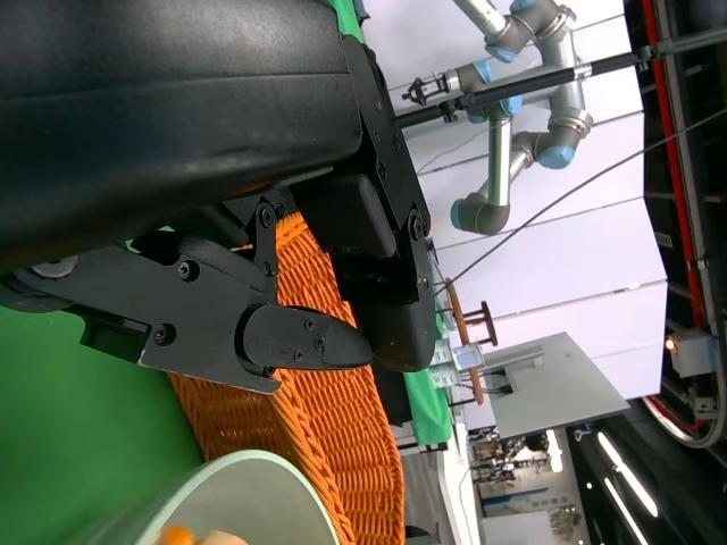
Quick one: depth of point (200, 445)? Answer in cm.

28.7

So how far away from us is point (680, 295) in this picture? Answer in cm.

459.5

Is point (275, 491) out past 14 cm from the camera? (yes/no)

Yes

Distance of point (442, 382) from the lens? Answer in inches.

39.7

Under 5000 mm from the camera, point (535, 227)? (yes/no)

Yes

